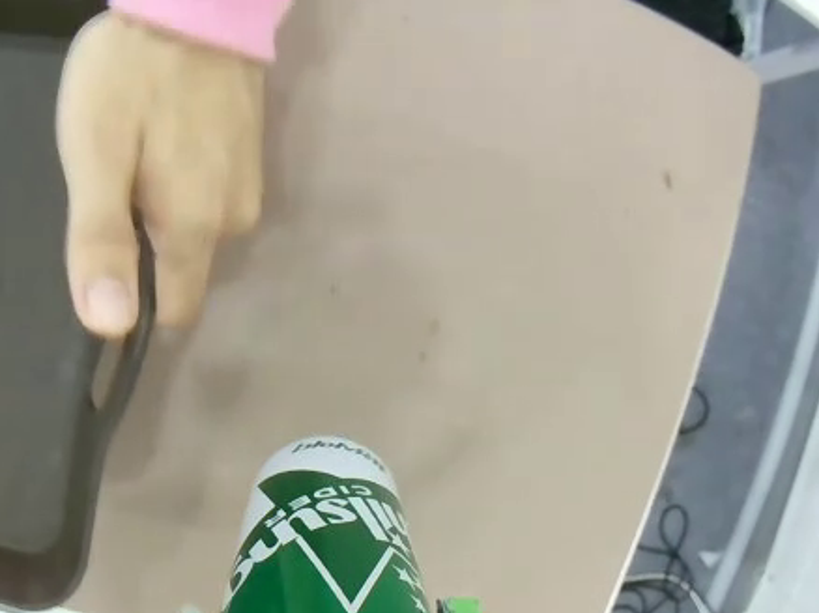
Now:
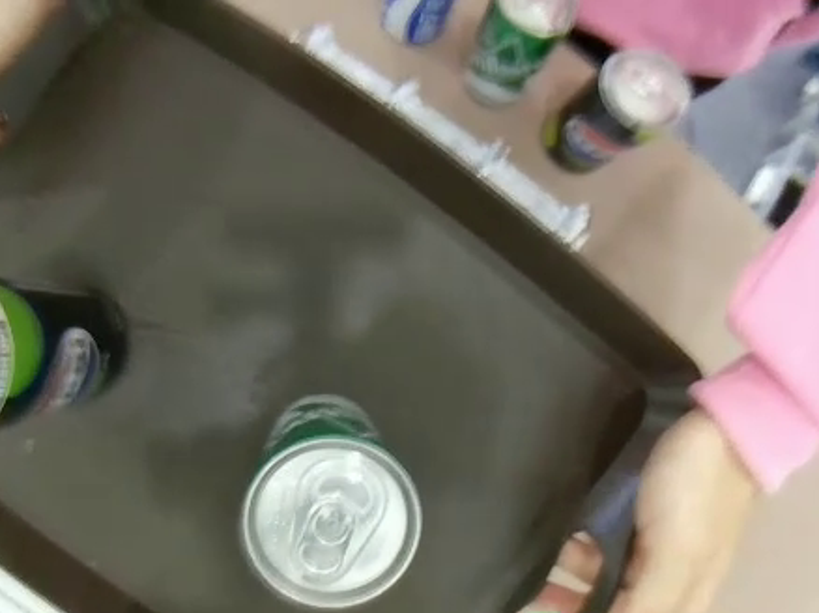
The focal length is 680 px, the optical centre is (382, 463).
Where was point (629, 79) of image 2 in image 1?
out of view
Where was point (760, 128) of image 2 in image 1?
out of view
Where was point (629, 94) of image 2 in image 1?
out of view
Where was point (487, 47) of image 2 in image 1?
out of view
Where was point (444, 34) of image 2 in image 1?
out of view
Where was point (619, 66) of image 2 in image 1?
out of view
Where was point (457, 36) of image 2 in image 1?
out of view
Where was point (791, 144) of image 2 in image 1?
out of view
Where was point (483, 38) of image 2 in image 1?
out of view
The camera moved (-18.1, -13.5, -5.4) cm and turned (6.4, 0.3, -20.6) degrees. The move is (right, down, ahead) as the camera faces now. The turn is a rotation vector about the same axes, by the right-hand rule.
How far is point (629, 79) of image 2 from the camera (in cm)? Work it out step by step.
Match in image 1: out of view, so can't triangulate
Estimated depth ≈ 33.9 cm
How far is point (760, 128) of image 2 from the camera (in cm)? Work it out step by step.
Match in image 1: out of view, so can't triangulate
Estimated depth ≈ 124.4 cm
